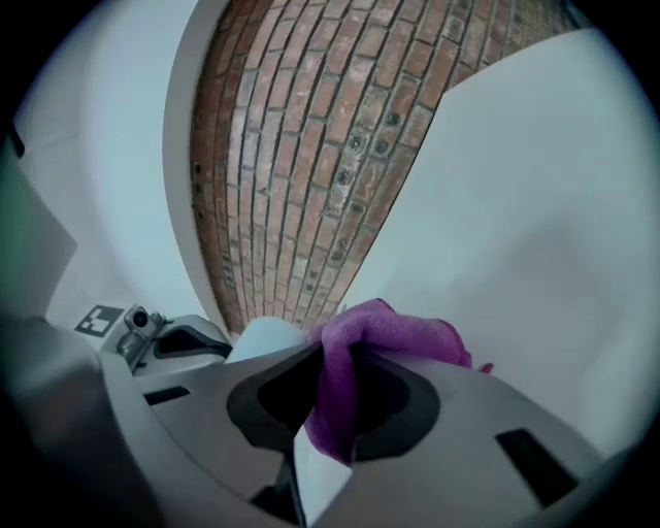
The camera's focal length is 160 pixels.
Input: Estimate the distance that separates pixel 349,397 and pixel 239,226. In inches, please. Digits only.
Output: 24.3
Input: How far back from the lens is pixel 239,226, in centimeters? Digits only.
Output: 52.4
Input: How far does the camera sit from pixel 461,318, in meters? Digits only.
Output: 0.130
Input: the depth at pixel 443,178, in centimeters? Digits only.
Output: 20.5
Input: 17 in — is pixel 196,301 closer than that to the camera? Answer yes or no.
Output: No
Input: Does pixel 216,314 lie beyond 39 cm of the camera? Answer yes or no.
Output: Yes
